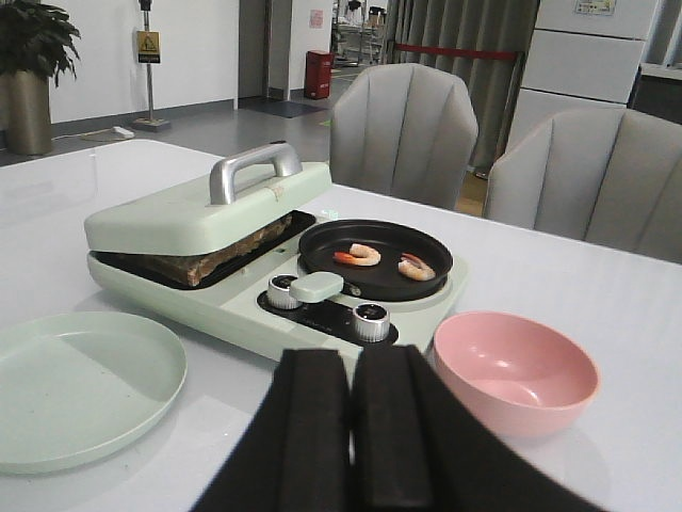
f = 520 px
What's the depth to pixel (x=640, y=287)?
725 millimetres
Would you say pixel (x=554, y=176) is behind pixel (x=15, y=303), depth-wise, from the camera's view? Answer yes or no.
yes
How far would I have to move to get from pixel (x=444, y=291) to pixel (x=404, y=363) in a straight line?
431 millimetres
